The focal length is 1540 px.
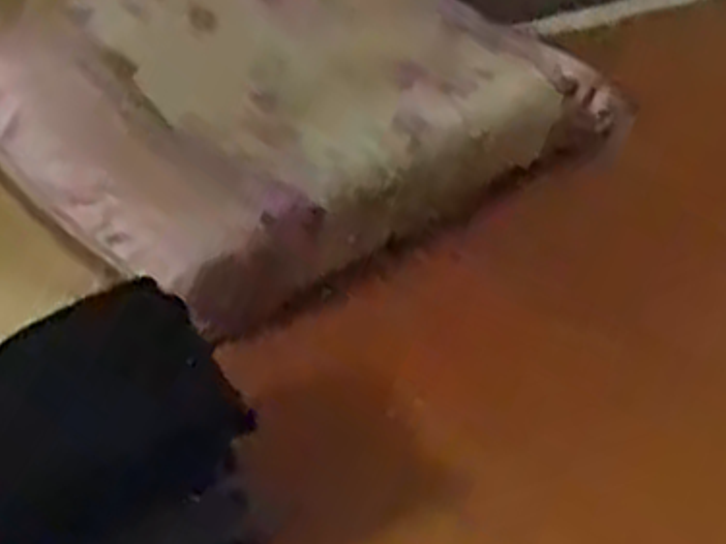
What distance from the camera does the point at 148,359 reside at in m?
0.959

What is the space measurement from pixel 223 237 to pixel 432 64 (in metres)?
0.339

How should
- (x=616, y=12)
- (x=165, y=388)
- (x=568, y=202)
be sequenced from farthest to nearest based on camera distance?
(x=616, y=12), (x=568, y=202), (x=165, y=388)

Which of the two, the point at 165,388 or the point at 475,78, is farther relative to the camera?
the point at 475,78

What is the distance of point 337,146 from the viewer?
1.437m

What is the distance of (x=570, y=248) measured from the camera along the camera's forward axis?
145.1 centimetres

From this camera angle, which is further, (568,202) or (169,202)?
(568,202)

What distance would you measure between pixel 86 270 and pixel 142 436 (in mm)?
404

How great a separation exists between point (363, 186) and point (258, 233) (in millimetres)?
125

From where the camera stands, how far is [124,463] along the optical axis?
3.019ft

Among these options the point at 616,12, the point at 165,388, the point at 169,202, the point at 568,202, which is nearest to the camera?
the point at 165,388

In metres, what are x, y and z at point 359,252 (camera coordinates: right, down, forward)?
(-0.004, -0.017, 1.380)

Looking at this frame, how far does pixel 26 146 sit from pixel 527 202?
485 mm

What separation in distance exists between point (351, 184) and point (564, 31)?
516 millimetres

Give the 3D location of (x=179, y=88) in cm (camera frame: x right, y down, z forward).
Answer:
(-17.3, -17.2, 144.9)

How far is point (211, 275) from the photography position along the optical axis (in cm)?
129.7

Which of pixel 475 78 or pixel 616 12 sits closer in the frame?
pixel 475 78

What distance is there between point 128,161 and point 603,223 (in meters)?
0.460

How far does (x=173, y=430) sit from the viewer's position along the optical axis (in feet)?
3.048

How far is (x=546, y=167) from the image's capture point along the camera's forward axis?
1.547 metres

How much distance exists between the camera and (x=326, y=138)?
1.438 meters

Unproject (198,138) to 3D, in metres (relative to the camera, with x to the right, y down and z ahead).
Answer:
(-0.151, -0.123, 1.420)

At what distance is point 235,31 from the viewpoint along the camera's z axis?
4.880 ft
